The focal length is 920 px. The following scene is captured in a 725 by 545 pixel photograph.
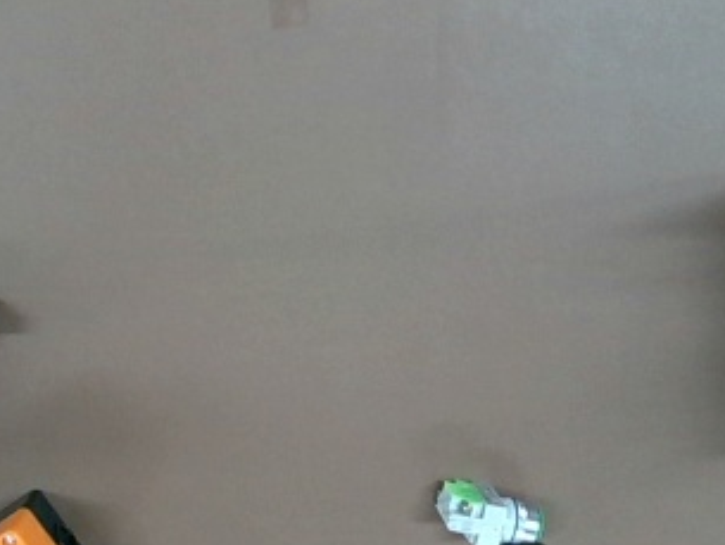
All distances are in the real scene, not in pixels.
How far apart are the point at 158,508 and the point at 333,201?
22.7cm

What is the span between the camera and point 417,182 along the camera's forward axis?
579 mm

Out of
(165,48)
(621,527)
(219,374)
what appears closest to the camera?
(165,48)

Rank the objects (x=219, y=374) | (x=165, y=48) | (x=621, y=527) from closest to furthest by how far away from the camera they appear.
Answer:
(x=165, y=48) → (x=219, y=374) → (x=621, y=527)

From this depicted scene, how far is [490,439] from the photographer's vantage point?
2.009 feet

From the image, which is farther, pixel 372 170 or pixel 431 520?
pixel 431 520

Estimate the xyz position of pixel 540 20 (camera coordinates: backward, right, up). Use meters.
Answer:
(-0.572, 0.110, 0.157)

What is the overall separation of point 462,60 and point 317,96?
0.092m

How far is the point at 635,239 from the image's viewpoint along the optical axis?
60.2 cm

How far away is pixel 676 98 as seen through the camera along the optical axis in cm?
59.1

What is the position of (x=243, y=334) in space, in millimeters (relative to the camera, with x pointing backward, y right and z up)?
(-581, -76, -38)

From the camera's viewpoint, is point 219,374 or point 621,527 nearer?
point 219,374

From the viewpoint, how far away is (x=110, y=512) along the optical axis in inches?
23.20

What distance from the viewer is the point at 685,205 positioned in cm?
60.3

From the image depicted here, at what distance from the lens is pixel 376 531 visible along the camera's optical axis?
0.613 meters

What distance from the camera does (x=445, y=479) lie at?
0.613 metres

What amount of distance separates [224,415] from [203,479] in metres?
0.045

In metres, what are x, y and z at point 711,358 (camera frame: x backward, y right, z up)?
(-0.622, 0.226, -0.055)

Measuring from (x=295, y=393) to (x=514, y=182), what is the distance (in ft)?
0.631

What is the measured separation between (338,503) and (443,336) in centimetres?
12.8

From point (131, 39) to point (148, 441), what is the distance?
0.827 feet

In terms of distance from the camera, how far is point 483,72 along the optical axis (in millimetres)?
573

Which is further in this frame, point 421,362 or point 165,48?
point 421,362
